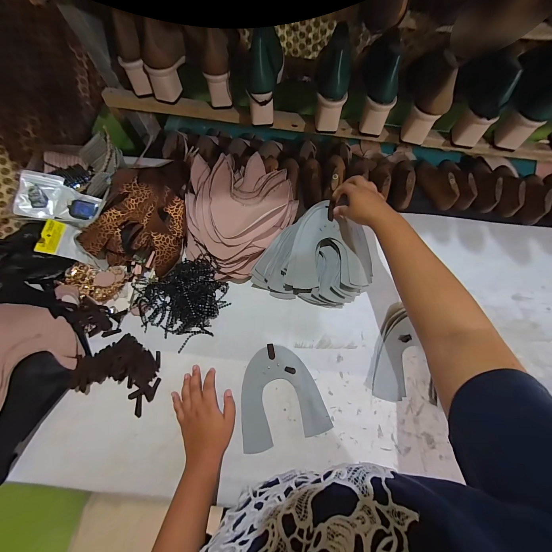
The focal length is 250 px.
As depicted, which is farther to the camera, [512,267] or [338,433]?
[512,267]

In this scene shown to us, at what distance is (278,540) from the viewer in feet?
0.623

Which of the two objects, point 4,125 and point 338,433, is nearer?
point 338,433

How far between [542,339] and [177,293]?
2.384ft

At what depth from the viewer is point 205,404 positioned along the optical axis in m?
0.419

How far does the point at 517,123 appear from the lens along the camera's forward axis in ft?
1.504

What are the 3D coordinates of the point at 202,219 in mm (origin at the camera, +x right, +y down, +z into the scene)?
(-157, -120, 526)

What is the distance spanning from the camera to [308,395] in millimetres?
447

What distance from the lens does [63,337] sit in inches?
18.50

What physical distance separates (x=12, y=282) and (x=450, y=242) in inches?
34.75

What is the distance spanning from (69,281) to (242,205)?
37.6 centimetres

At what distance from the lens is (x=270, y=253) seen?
508mm

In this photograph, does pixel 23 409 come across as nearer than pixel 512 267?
Yes

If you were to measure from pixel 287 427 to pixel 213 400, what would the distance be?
13.9cm

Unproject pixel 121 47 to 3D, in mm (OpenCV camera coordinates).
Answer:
(-298, -439, 474)

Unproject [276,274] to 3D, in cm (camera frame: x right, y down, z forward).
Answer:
(0.1, -0.3, 50.8)

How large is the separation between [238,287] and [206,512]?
0.353 metres

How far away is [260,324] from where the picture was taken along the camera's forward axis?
0.497m

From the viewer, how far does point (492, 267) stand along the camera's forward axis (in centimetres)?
53.3

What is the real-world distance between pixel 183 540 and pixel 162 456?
0.418 ft

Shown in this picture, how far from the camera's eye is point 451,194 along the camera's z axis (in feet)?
1.758
